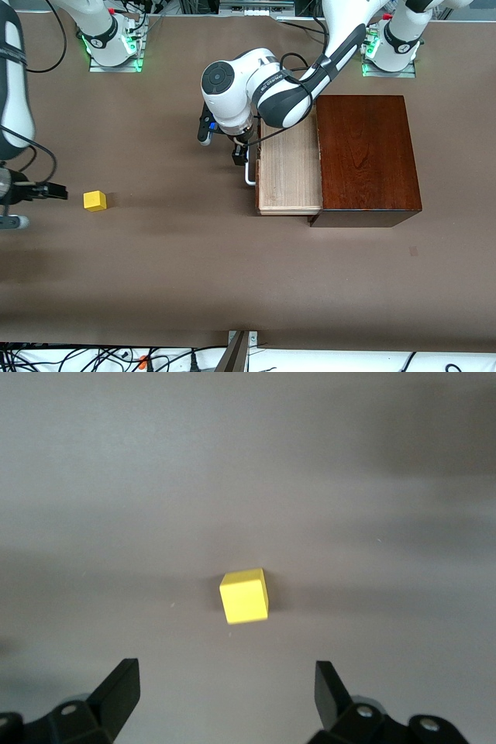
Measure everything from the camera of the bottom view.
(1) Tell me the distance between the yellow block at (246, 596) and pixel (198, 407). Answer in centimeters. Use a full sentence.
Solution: The distance separating the yellow block at (246, 596) and pixel (198, 407) is roughly 22.9 centimeters.
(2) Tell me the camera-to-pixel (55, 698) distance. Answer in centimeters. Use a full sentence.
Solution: Along the camera's viewing axis, pixel (55, 698) is 47.5 centimeters out.
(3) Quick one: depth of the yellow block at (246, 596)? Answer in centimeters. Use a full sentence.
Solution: The yellow block at (246, 596) appears at a camera distance of 35.5 centimeters.
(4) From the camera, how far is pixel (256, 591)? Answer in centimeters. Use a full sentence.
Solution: In camera coordinates, pixel (256, 591) has a depth of 35.2 centimeters.
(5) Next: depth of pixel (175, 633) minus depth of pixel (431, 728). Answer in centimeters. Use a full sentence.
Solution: From the camera, pixel (175, 633) is more distant than pixel (431, 728) by 33.4 centimeters.
